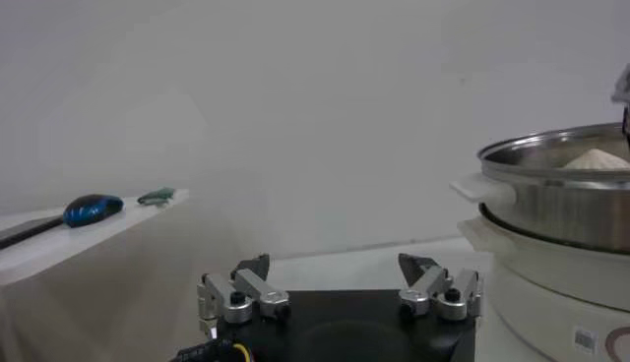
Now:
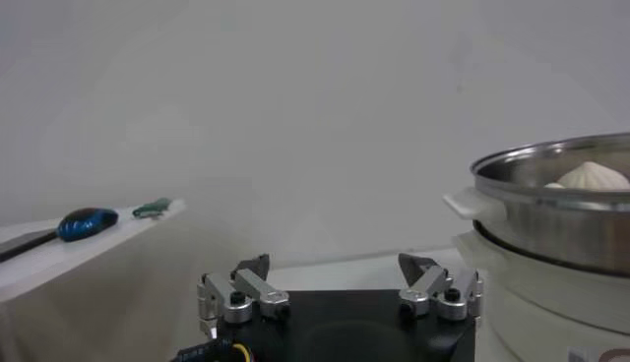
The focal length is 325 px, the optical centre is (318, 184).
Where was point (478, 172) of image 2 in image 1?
[486, 158]
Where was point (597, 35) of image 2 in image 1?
[601, 26]
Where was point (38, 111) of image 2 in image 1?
[41, 100]
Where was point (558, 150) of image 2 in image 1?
[564, 138]
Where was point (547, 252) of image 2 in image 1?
[555, 233]
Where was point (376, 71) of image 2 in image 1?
[380, 61]
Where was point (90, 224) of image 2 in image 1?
[95, 210]
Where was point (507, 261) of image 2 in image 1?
[514, 244]
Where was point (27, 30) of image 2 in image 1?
[29, 17]
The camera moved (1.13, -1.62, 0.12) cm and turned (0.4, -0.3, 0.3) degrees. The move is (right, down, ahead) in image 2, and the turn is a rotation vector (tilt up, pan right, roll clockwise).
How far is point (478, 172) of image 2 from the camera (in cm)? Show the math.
Match in image 1: (486, 158)
Lens distortion: small
Without the rotation = (486, 158) rotated by (-0.4, 0.3, -0.3) degrees = (488, 159)
Parallax in y = 159 - 172 = -13 px
Pixels from centre = 159 - 184 = -25 px
Depth = (focal length * move down - pixels from centre * move ahead) / parallax = (325 * (-1.62) - (-25) * 0.12) / (-13) = (-526.5 - (-3)) / (-13) = -523.5 / (-13) = 40.3 cm
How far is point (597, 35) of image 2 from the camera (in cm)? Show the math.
Match in image 1: (601, 26)
Lens distortion: small
Without the rotation = (601, 26) rotated by (-0.4, 0.3, -0.3) degrees = (602, 27)
Parallax in y = 27 - 35 = -8 px, too small to triangulate
Depth ≈ 58.2 cm
